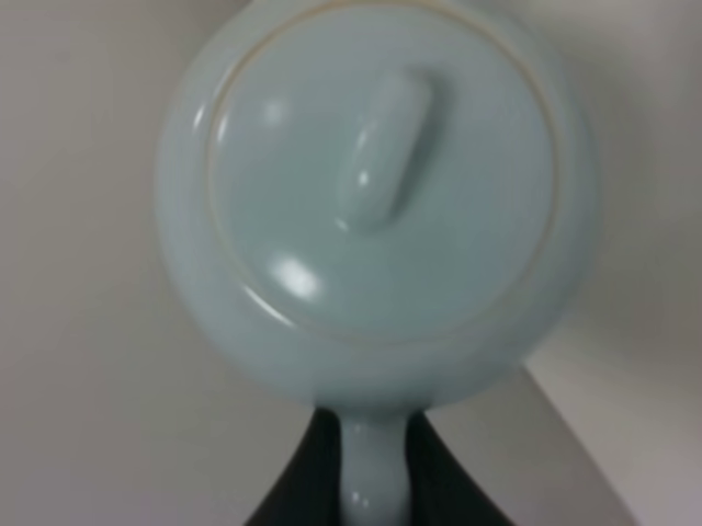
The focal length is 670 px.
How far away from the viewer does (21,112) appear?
1.027 ft

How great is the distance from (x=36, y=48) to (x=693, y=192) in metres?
0.286

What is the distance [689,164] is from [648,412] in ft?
0.322

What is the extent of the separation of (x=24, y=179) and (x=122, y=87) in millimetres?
62

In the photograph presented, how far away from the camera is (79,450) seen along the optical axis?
0.288 metres

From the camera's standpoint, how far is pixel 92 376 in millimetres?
293

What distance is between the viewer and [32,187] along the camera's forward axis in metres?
0.308

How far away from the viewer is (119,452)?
0.288m

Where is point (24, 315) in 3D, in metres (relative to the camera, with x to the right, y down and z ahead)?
(-0.144, 0.025, 0.298)

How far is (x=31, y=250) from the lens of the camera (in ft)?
0.994

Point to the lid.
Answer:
[439,219]

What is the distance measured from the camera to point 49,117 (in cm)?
31.3

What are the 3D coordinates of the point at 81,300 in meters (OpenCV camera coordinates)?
(-0.119, 0.019, 0.299)

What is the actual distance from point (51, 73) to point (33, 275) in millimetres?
95

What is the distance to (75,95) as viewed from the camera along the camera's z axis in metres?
0.312
